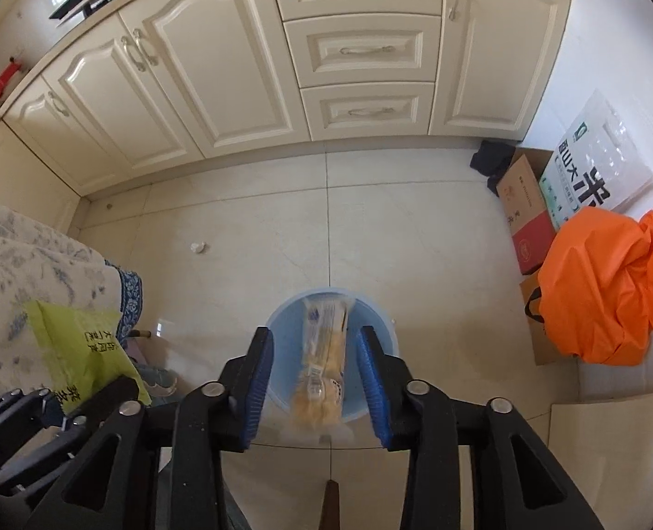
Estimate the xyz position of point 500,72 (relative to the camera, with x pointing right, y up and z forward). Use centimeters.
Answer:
(52.1, 55.8, 57.4)

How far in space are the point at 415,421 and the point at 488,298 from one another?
30.45 inches

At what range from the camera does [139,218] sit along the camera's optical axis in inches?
38.15

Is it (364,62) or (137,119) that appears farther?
(137,119)

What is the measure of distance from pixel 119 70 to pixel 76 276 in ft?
2.335

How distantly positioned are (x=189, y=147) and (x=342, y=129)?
53.6 centimetres

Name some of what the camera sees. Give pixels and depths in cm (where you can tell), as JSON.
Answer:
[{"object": "blurred clear wrapper", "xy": [322, 364]}, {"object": "blue bucket", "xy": [283, 323], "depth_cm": 52.0}]

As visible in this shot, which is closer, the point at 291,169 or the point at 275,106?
the point at 275,106

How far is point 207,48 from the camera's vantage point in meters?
0.529

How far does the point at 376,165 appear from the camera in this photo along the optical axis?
36.24 inches

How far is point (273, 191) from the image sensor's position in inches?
36.36

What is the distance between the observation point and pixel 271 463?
596mm

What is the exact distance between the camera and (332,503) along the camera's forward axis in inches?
17.78

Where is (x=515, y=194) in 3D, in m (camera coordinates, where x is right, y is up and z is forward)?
(0.570, 0.208, 0.704)

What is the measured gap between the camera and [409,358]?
675 mm

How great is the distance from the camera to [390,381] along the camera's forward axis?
81 millimetres

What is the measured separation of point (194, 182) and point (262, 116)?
40.8 cm

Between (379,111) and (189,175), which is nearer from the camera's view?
(379,111)
